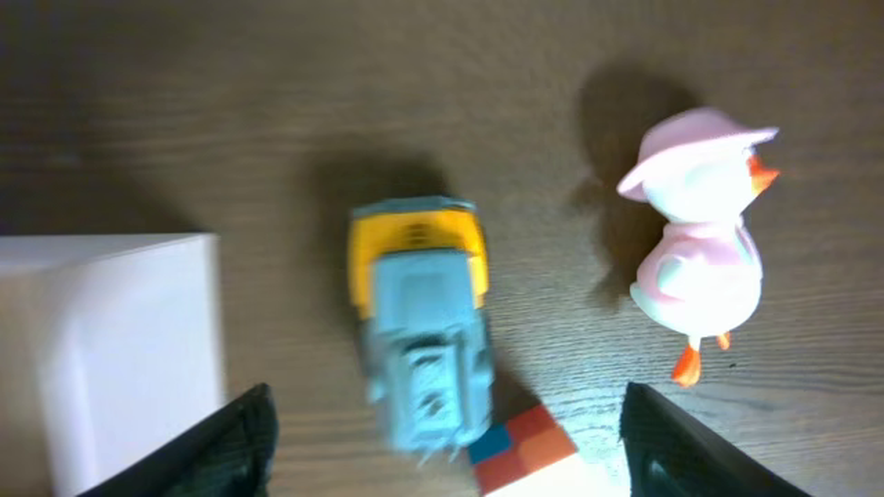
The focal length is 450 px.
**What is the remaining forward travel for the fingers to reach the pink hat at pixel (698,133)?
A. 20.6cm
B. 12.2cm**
B

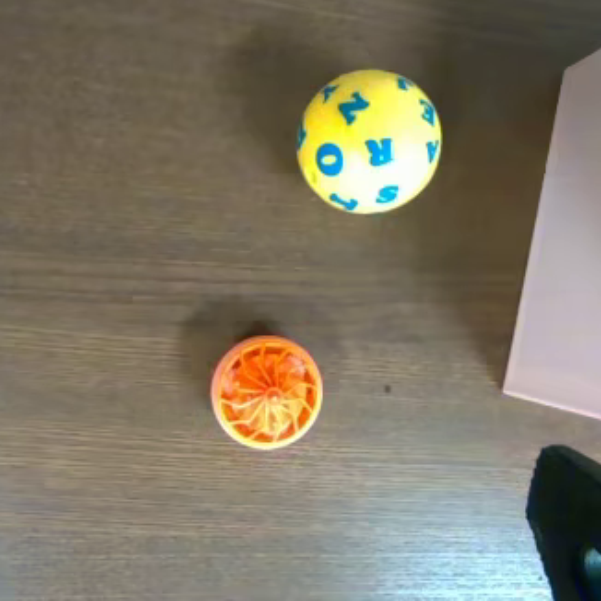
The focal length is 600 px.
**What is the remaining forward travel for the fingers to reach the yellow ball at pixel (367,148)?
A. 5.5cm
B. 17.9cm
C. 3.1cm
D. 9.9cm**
B

